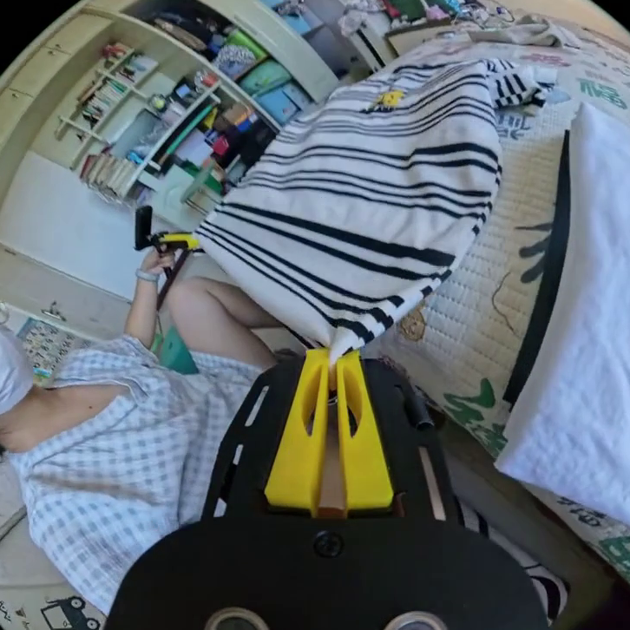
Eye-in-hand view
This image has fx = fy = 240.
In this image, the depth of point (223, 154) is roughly 184.9 cm.
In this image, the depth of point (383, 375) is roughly 9.4 cm.
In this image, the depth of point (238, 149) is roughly 187.8 cm.
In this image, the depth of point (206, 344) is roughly 54.0 cm.
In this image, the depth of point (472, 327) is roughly 15.1 cm.
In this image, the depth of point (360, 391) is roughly 8.6 cm.
